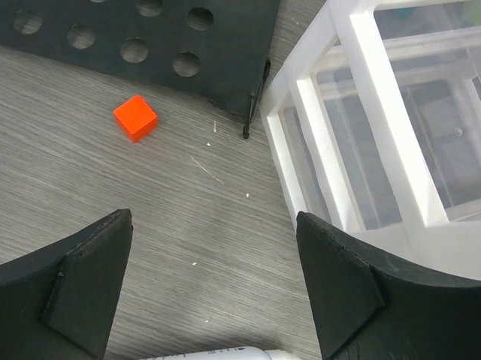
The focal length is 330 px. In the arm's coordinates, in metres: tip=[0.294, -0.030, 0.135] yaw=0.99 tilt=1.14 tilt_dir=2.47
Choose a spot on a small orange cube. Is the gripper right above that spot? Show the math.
Small orange cube: pixel (134, 117)
Going straight down, the gripper lands at: (185, 241)
Error right in the image: about -0.044 m
Error up in the image: about 0.093 m
Image right, in the arm's axes = (cos(yaw), sin(yaw)) = (cos(0.99), sin(0.99)) = (0.549, 0.836)
Image up, in the arm's axes = (-sin(yaw), cos(yaw)) = (-0.836, 0.549)
Move = error right * image right + error up * image up = -0.044 * (0.549, 0.836) + 0.093 * (-0.836, 0.549) = (-0.102, 0.014) m
Goal = tip + move = (0.294, -0.030) + (-0.102, 0.014) = (0.192, -0.016) m
Length of the move = sqrt((-0.102)^2 + 0.014^2) = 0.103 m
Lined up (within 0.02 m)? 0.103 >= 0.02, so no
